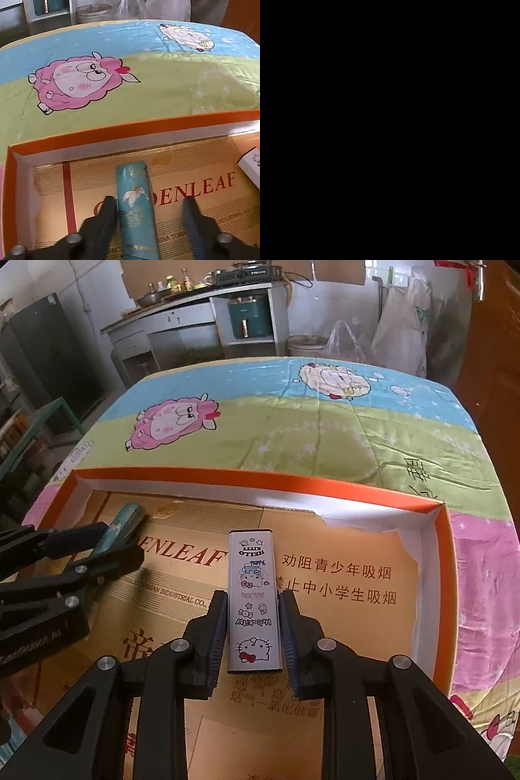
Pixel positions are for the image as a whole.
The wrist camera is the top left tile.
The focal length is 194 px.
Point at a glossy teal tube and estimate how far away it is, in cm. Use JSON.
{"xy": [137, 221], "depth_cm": 11.2}
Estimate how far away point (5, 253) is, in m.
0.07
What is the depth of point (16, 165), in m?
0.11
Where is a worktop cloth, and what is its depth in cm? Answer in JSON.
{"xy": [168, 79], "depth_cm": 20.9}
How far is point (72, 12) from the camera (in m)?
0.99
